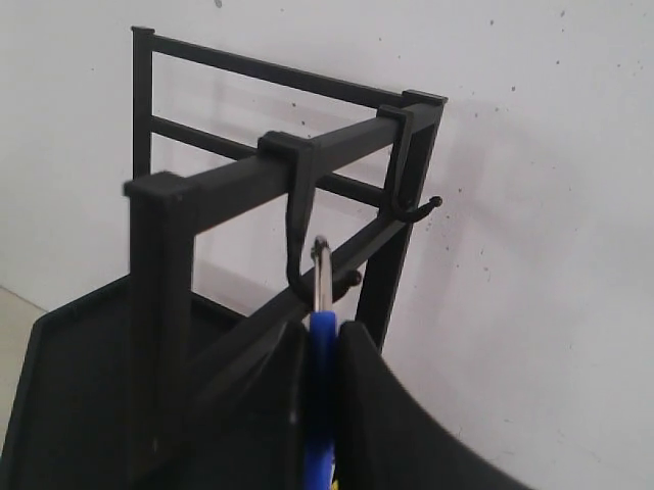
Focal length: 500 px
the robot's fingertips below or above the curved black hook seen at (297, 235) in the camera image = Below.
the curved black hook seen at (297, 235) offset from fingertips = 7 mm left, 16 mm up and 39 mm forward.
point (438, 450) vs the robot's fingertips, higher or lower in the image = Lower.
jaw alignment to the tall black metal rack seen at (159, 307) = 35 mm left and 17 mm up.
